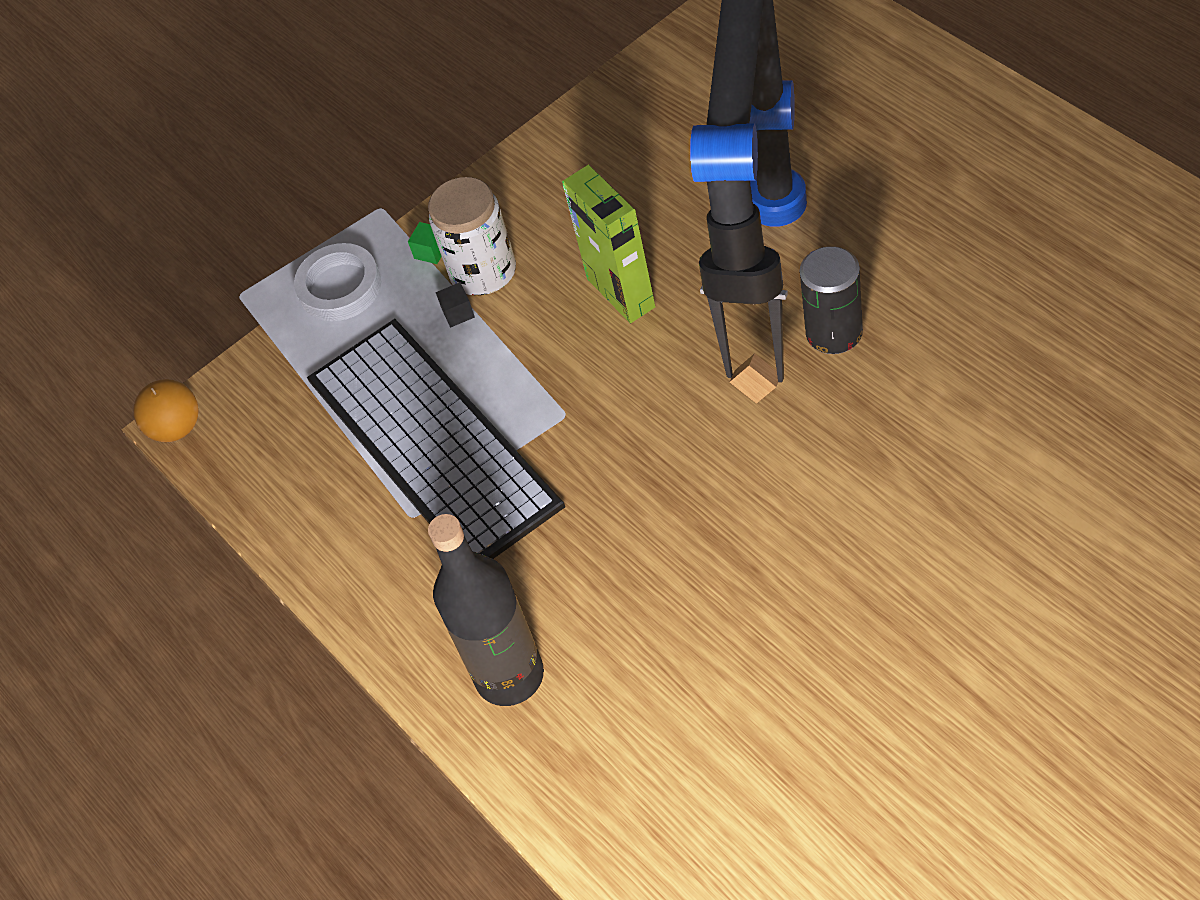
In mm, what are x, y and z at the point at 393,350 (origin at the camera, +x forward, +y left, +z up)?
(2102, 249, 120)

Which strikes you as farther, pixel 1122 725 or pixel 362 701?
pixel 362 701

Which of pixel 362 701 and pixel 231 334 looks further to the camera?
pixel 231 334

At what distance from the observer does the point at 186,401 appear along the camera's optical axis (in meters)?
2.061

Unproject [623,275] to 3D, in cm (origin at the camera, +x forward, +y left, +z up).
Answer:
(201.8, -2.7, 20.2)

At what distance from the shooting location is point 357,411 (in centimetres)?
205.8

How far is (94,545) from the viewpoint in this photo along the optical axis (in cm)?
310.3

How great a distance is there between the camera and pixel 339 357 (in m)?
2.112

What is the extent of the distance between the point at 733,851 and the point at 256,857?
4.063 ft

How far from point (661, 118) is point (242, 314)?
52.66 inches

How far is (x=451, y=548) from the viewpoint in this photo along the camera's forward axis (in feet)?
5.279

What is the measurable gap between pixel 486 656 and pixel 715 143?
55.4 cm

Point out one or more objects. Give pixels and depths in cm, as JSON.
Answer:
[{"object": "keyboard", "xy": [434, 440], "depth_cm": 202.1}]

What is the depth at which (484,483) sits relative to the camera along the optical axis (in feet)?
6.471

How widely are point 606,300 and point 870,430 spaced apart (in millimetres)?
373

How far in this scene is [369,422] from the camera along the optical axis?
2.046m

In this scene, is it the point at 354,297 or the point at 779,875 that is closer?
the point at 779,875

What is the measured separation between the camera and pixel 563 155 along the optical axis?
2.260 meters
